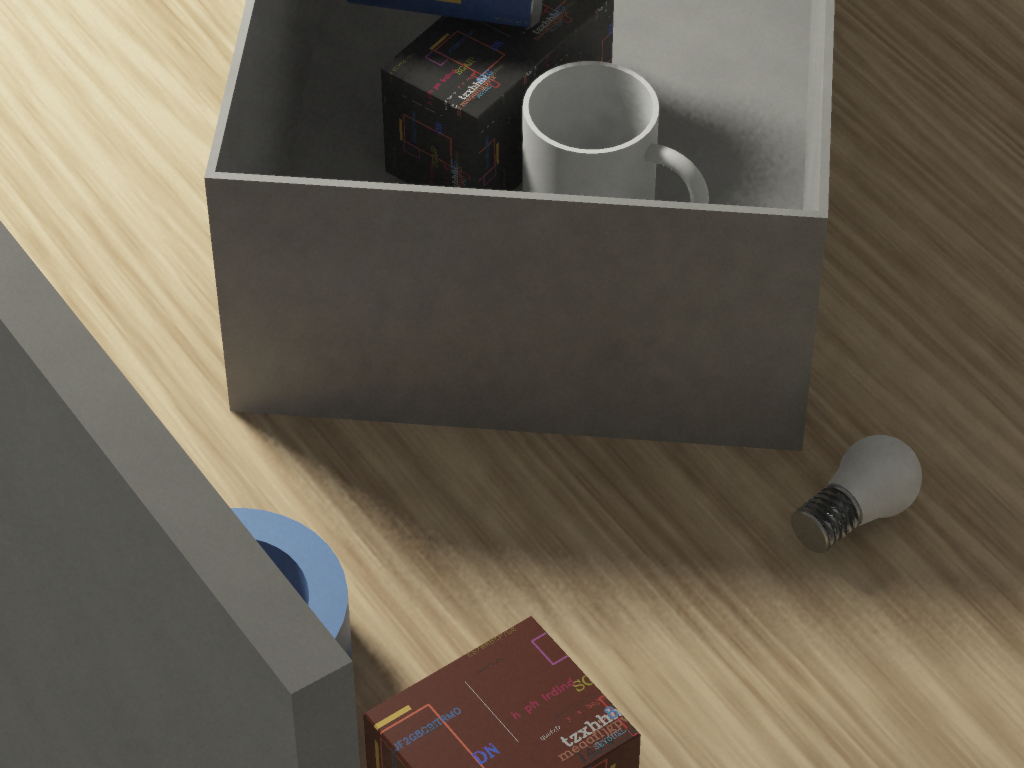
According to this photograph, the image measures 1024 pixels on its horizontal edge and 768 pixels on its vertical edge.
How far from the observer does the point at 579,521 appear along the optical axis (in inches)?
58.52

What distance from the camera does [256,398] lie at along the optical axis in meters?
1.527

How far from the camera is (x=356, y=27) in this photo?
1736mm

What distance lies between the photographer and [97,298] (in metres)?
1.592

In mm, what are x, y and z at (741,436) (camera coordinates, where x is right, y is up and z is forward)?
(119, -27, 1514)

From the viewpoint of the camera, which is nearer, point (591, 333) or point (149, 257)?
point (591, 333)

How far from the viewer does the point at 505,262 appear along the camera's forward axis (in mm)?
1434

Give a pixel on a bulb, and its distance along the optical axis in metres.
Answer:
(860, 492), 1.456 metres

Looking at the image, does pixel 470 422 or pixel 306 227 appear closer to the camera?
pixel 306 227

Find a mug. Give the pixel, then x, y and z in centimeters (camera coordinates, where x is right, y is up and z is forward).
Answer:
(593, 122), at (4.5, 14.5, 162.3)

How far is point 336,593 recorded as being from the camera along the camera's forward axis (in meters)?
1.395

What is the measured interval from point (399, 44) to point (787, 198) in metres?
0.256

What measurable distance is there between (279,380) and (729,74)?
0.361m

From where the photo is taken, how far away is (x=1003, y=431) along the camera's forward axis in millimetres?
1527

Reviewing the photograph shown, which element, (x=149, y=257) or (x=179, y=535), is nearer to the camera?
(x=179, y=535)

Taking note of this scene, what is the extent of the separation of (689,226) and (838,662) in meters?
0.225

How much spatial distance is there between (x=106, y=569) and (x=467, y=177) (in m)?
0.714

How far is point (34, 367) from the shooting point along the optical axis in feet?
2.916

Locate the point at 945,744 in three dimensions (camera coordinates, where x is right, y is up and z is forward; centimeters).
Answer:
(20.7, -17.2, 139.4)
